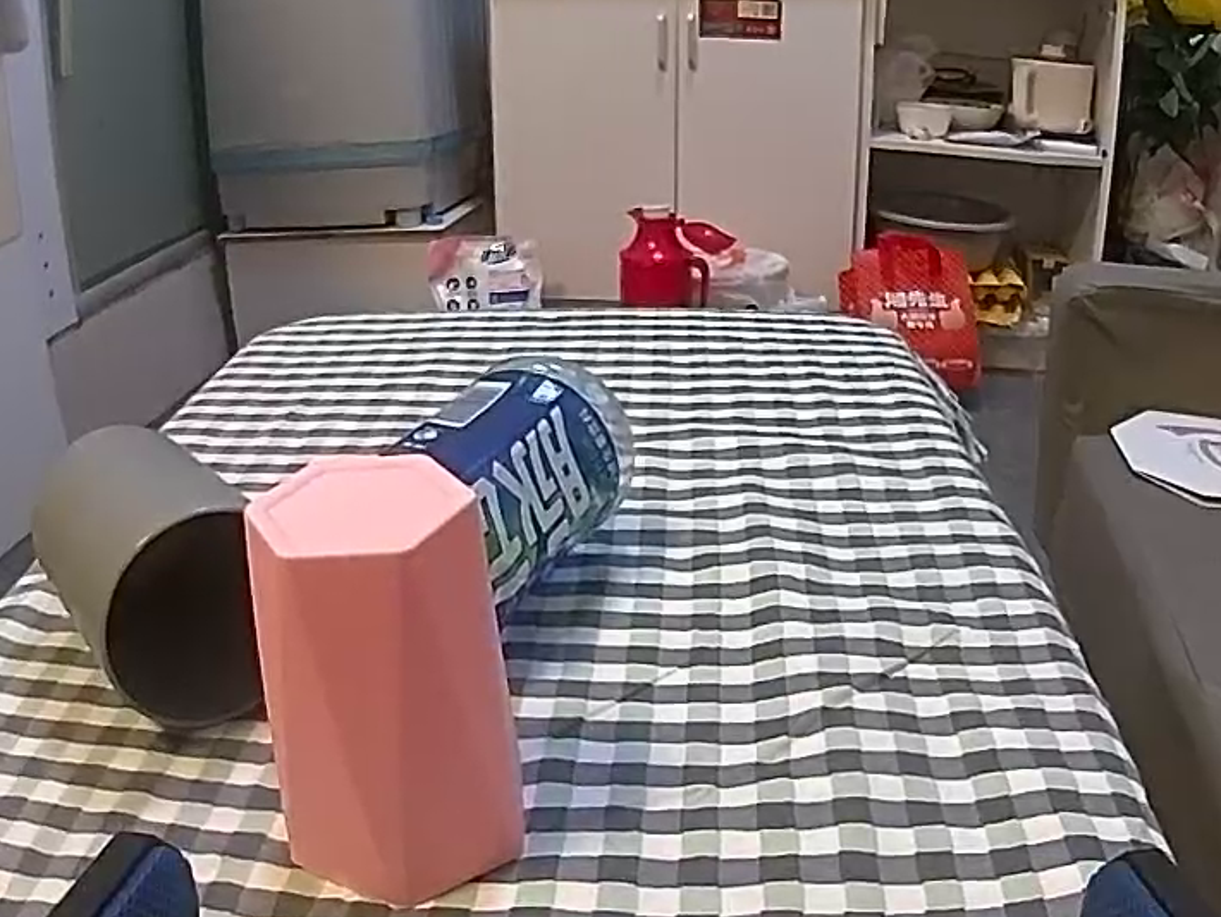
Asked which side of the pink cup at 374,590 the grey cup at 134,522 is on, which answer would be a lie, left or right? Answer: Right
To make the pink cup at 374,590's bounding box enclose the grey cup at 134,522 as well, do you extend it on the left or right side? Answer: Left
